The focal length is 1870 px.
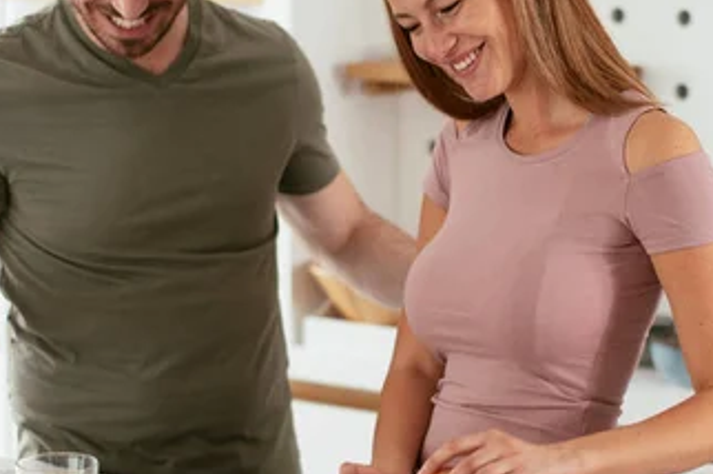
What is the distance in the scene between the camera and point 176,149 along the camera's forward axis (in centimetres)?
247

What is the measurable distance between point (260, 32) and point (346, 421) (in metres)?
1.12

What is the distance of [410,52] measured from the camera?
213cm

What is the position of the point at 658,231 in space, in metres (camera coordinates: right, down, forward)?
(0.31, -0.01, 1.89)

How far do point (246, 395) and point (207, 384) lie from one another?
7 cm

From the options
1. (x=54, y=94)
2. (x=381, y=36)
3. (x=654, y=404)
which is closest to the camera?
(x=54, y=94)

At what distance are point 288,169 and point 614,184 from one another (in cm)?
79

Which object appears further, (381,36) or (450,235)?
(381,36)

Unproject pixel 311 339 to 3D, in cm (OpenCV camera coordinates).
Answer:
(-9, 20, 359)

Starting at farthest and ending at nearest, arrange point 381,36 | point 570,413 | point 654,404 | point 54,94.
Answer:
1. point 381,36
2. point 654,404
3. point 54,94
4. point 570,413

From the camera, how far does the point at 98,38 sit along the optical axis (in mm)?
2456

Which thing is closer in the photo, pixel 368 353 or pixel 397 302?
pixel 397 302

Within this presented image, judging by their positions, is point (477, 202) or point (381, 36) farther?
point (381, 36)

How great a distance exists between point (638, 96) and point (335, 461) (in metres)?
1.66

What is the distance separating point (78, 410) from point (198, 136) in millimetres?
392

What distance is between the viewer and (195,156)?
2487 mm

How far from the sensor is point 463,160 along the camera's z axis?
2109 mm

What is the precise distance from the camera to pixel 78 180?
2.45m

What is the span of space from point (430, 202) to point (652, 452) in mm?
486

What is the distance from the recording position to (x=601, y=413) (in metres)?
1.99

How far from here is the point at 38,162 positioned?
96.5 inches

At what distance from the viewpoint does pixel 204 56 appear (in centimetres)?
251

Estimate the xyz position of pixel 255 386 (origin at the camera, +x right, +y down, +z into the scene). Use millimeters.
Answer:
(-137, 203, 2555)
